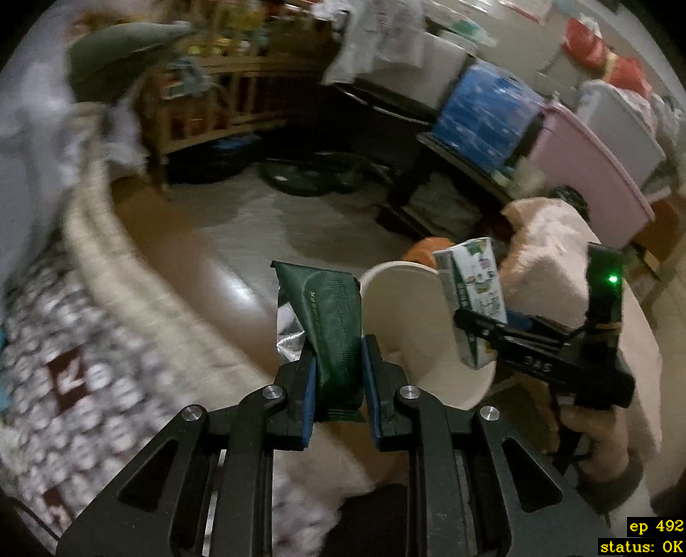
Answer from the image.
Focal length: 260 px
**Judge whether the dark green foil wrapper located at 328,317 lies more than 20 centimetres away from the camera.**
Nope

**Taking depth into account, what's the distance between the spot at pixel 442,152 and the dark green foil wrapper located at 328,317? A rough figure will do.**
89 centimetres

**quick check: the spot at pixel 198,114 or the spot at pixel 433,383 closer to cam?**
The spot at pixel 433,383

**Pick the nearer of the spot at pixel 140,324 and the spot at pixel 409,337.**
The spot at pixel 140,324

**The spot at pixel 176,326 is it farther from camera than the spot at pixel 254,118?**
Nope

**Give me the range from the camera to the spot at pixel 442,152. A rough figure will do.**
79 centimetres

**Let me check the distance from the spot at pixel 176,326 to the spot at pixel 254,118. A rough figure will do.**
107 centimetres

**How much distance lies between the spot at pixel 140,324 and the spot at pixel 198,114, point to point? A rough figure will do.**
92 centimetres

